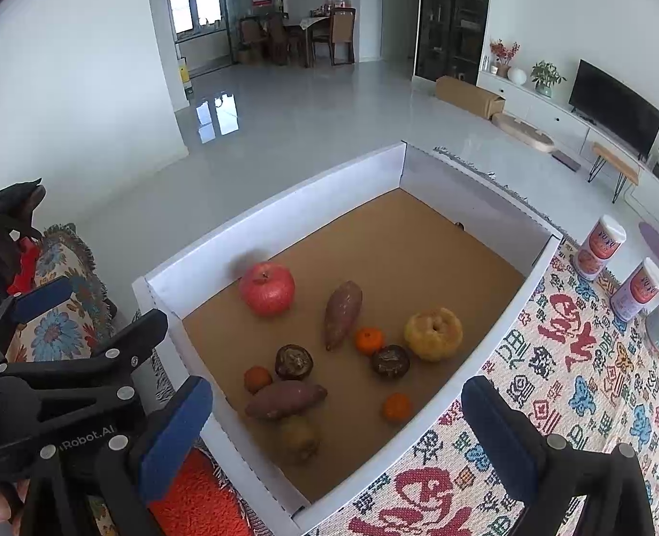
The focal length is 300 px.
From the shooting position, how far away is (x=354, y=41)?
3.24 m

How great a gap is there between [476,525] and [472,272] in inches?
13.74

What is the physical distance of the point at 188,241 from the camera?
1247 mm

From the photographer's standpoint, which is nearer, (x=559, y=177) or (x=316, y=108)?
(x=559, y=177)

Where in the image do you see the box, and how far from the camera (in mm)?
(253,236), 381 mm

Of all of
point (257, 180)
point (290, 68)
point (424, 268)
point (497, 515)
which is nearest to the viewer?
point (497, 515)

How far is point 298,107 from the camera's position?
88.43 inches

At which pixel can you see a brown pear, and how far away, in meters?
(299, 438), 0.241 meters

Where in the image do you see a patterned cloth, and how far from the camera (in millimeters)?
(570, 356), 315 millimeters

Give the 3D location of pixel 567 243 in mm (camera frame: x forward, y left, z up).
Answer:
(461, -485, 61)

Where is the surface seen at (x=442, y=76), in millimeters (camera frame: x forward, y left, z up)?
(2309, -1083, 1908)

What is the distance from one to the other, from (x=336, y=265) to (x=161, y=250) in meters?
1.12

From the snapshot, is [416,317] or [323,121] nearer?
[416,317]

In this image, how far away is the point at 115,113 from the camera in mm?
1193

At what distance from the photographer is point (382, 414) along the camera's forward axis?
28.9 cm

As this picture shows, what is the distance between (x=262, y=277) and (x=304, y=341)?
0.303ft

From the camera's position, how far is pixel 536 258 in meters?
0.37

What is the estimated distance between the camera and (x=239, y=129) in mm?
2006

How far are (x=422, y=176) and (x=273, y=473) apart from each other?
1.592 ft

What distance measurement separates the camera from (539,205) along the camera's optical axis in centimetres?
141.5
